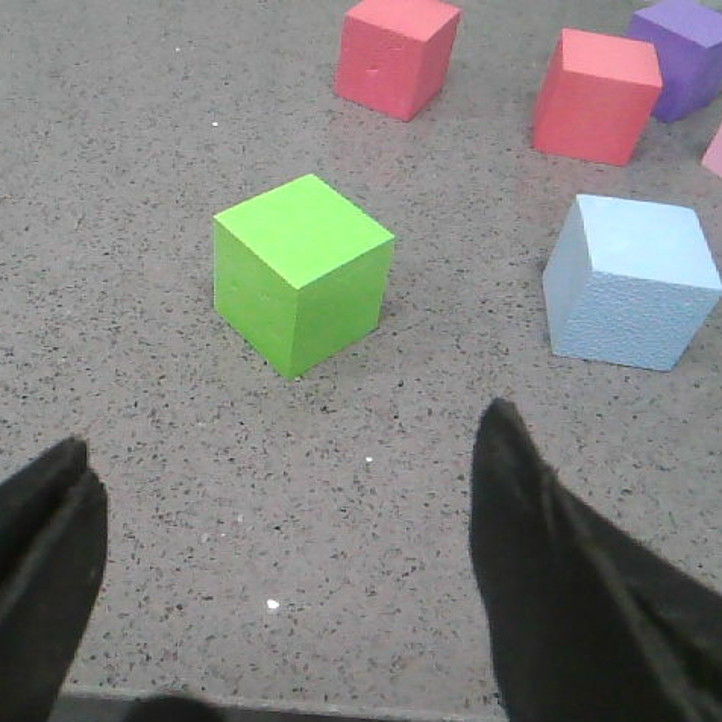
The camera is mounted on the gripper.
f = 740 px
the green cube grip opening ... 9.1 centimetres
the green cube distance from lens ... 31.6 centimetres
